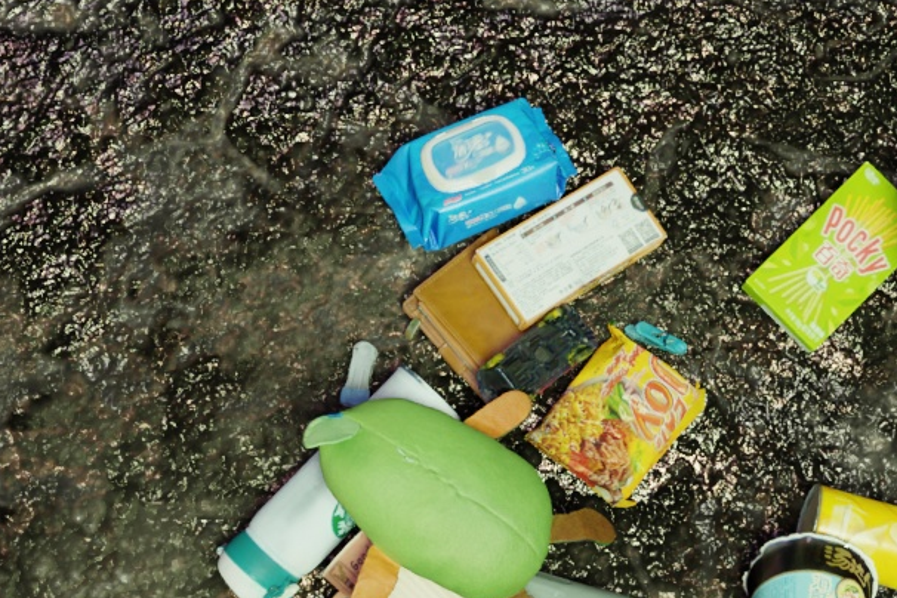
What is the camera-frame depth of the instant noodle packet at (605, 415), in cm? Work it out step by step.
Edges: (663, 361), (577, 477)
True size across the line of sight ≈ 12.1 cm
Size in the image = √((663 - 577)² + (477 - 361)²) = 144 px
Focal length ≈ 1360 px
Depth = focal length · true size / size in the image = 1360 · 12.1 / 144 = 114.3 cm
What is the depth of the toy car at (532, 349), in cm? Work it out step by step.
Edges: (486, 398), (585, 322)
True size across the line of sight ≈ 10.3 cm
Size in the image = √((585 - 486)² + (398 - 322)²) = 125 px
Depth = focal length · true size / size in the image = 1360 · 10.3 / 125 = 112.1 cm
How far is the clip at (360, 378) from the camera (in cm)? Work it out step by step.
Edges: (368, 341), (350, 407)
True size across the line of sight ≈ 5.7 cm
Size in the image = √((368 - 350)² + (407 - 341)²) = 68 px
Depth = focal length · true size / size in the image = 1360 · 5.7 / 68 = 114.0 cm
